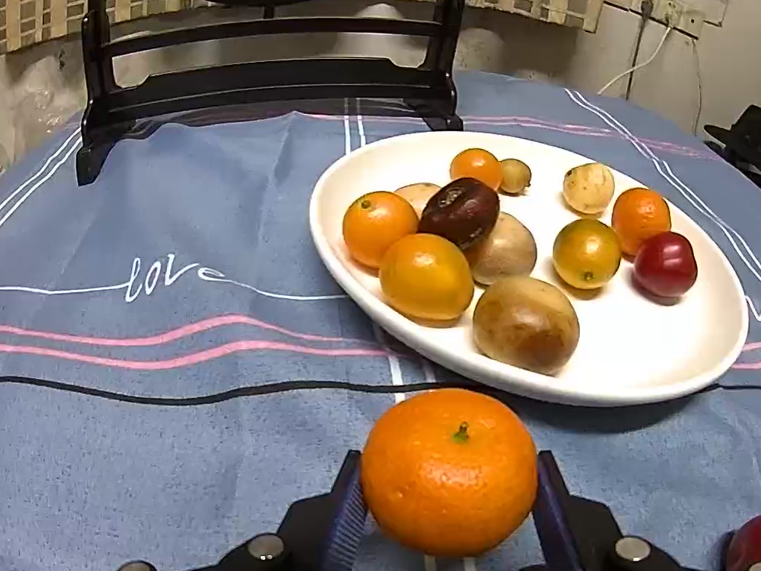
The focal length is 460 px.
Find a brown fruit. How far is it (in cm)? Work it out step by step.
Position in the image: (466, 209)
Opposite edges: (430, 198), (494, 224)
Size in the image = √((494 - 430)² + (224 - 198)²) = 69 px
Real size ≈ 3.3 cm
Distance from the camera = focal length × real size / size in the image = 460 × 3.3 / 69 = 22.0 cm
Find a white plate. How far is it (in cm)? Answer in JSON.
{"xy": [639, 350], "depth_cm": 22.2}
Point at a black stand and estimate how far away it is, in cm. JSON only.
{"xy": [420, 91], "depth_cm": 40.4}
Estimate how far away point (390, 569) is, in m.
0.14
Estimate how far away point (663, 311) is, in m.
0.25
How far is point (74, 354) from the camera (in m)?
0.16
